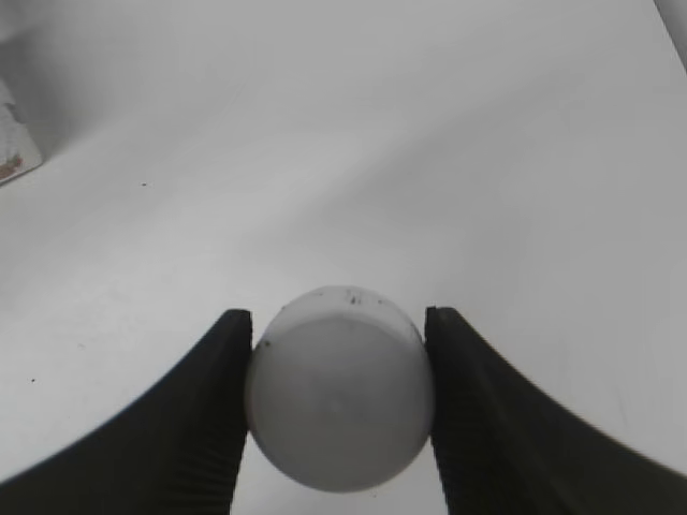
The cap: how wide in centimetres? About 3.8 centimetres
How far is the cap from where the picture was taken in centimetres? About 10.6 centimetres
